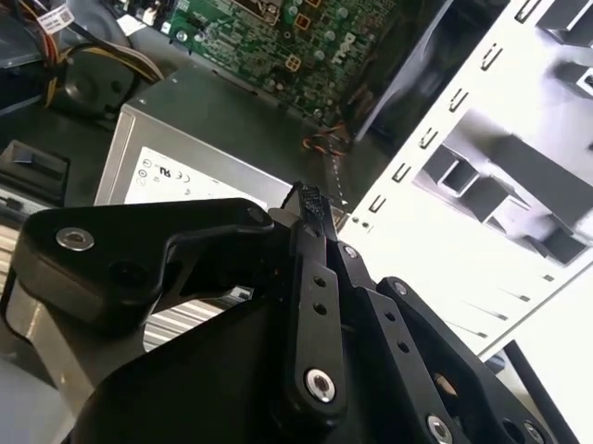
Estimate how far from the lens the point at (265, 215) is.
about 11.3 cm

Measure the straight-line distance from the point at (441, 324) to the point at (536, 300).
about 47.8 cm

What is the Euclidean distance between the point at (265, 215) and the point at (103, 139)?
about 30.2 cm

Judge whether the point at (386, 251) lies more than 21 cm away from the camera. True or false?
true

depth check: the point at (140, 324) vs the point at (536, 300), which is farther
the point at (536, 300)

